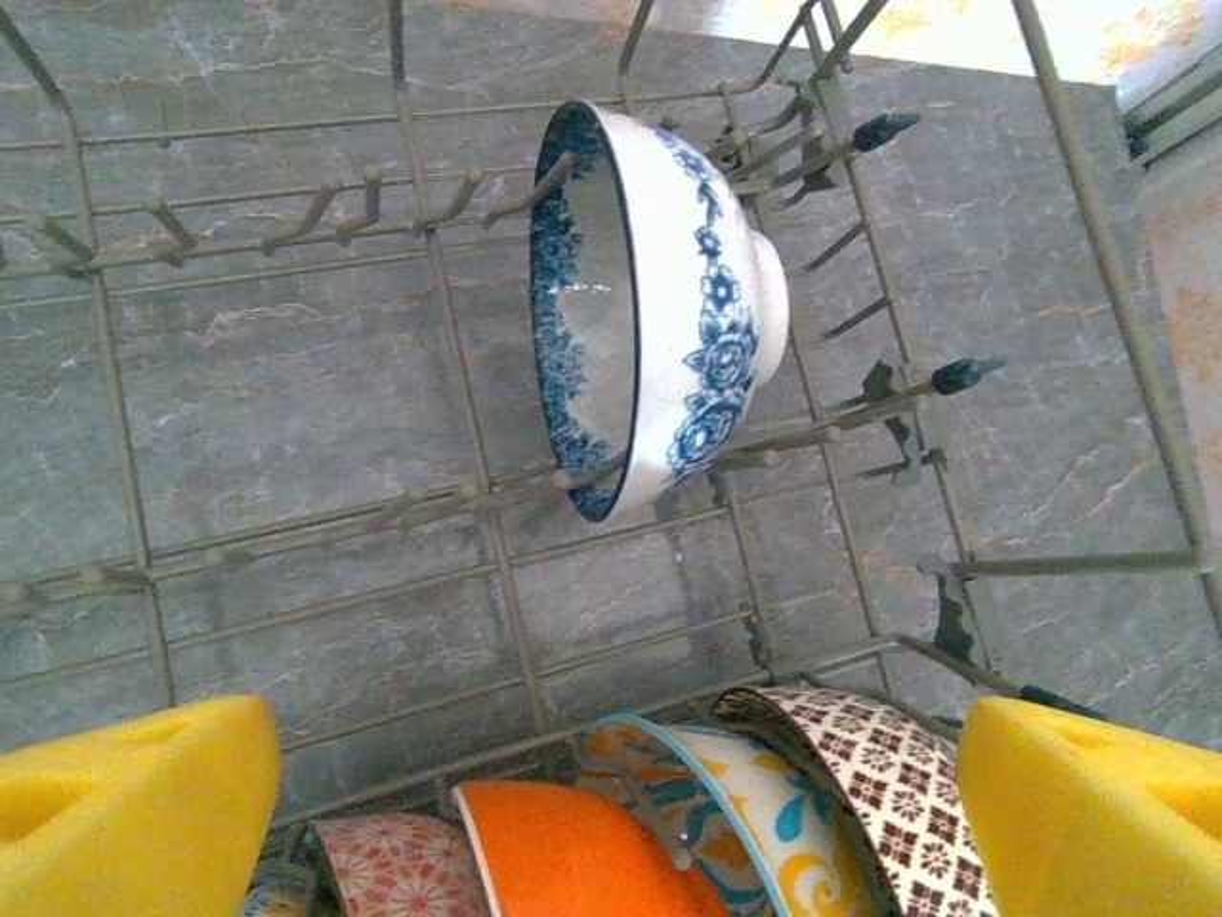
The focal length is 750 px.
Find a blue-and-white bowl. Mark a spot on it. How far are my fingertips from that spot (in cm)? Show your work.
Where the fingertips would meet: at (621, 733), depth ≈ 9.3 cm
Blue-and-white bowl: at (669, 308), depth ≈ 16.4 cm
Ahead = object depth - fingertip depth = 16.4 - 9.3 = 7.1 cm
Right of the fingertips ≈ 1.1 cm
Down from the fingertips ≈ -6.7 cm
Straight-line distance = √(ahead² + right² + down²) = √(7.1² + 1.1² + (-6.7)²) = 9.8 cm
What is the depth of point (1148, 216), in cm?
47.1
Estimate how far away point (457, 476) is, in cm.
29.5
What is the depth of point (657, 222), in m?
0.164
